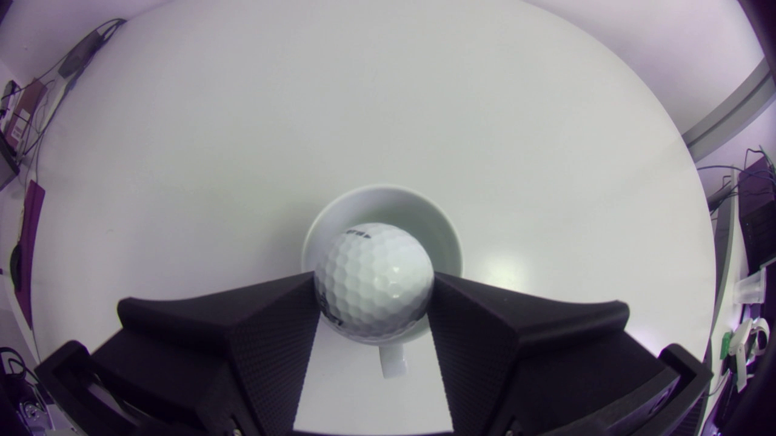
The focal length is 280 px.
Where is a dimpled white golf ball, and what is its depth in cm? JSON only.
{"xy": [373, 270], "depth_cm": 11.2}
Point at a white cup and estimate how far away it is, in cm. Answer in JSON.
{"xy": [378, 203], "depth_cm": 15.1}
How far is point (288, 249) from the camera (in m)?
0.23
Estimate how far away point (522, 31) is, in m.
0.33
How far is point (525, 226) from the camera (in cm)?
23.9
